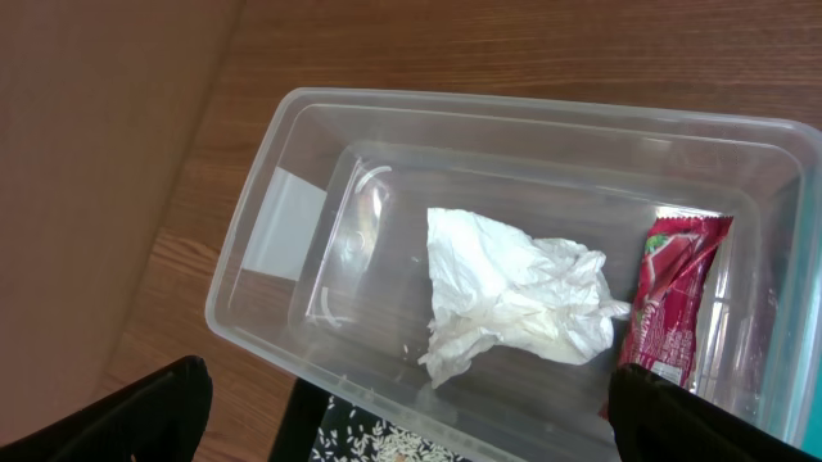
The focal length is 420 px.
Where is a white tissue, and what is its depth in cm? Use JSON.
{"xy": [520, 297], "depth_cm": 27.1}
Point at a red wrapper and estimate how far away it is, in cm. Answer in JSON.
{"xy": [683, 241], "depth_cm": 25.3}
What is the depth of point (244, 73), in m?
0.51
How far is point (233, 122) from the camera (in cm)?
49.8
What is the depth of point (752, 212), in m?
0.25
